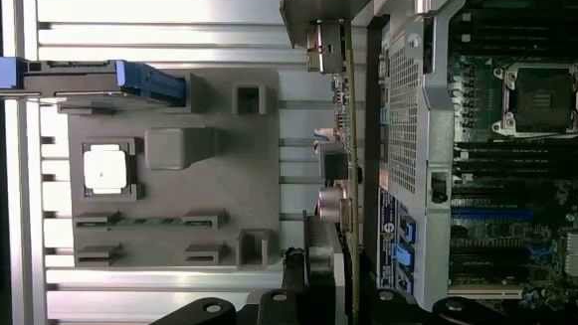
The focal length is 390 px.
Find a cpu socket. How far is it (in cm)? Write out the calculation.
Position in the image: (545, 94)
Endpoints: (541, 136), (543, 63)
Size in pixels = sqrt((543 - 541)^2 + (136 - 63)^2) = 73 px
True size: about 7.3 cm
Distance from the camera = focal length * true size / size in pixels = 390 * 7.3 / 73 = 39.0 cm
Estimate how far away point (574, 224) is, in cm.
40.3
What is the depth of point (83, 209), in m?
0.406
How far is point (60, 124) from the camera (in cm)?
41.1
